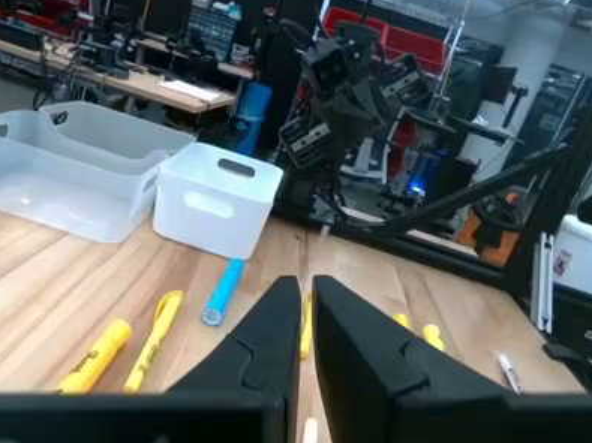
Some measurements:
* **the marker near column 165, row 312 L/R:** left
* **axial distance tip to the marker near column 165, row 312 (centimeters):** 27
